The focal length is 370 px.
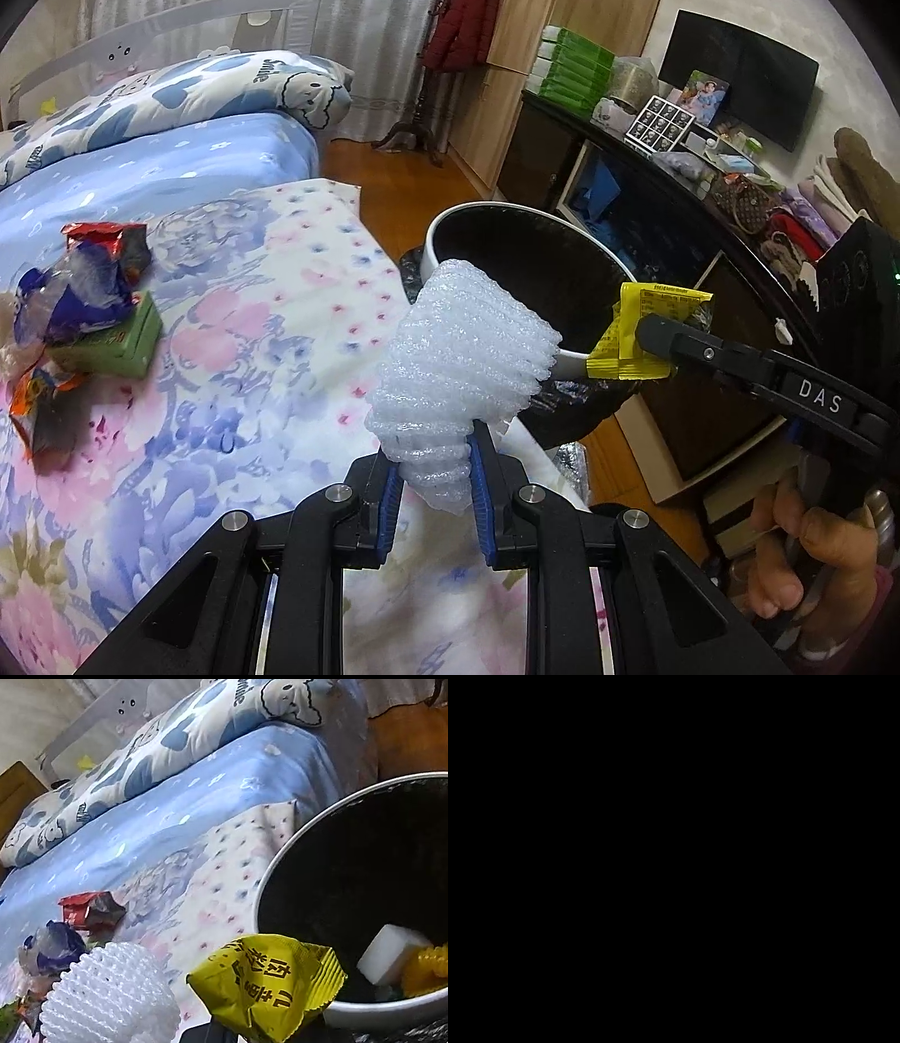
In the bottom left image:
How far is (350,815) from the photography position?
0.290 metres

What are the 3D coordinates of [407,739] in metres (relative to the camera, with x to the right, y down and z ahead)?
(0.905, -0.641, 1.619)

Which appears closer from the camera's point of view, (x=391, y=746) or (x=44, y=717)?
(x=391, y=746)

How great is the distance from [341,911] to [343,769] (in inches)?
26.94

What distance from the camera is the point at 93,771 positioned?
1935mm

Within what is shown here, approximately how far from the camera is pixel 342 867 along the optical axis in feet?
0.984

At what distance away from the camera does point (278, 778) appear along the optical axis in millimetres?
681

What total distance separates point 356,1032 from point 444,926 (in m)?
0.208

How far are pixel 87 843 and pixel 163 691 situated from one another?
96.7 centimetres

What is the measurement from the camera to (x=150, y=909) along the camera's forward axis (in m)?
0.416

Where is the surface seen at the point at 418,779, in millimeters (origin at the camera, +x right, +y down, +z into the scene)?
(150, -68, 253)

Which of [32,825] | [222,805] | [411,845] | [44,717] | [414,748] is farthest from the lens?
[44,717]

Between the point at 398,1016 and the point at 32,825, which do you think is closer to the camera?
the point at 398,1016

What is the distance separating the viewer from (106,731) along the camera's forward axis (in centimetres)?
201.2

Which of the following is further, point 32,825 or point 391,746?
point 32,825

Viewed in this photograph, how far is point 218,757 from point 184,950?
27.43 inches

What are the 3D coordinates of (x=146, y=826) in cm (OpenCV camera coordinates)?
(-19.1, -8.8, 88.6)

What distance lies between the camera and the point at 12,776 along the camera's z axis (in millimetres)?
2277

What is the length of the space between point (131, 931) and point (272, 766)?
451 mm

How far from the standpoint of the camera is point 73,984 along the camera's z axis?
15.2 cm

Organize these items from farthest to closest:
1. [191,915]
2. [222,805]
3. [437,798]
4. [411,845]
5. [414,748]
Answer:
[414,748] → [222,805] → [191,915] → [411,845] → [437,798]

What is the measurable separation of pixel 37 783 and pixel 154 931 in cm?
251.8

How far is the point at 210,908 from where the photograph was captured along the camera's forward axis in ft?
1.123
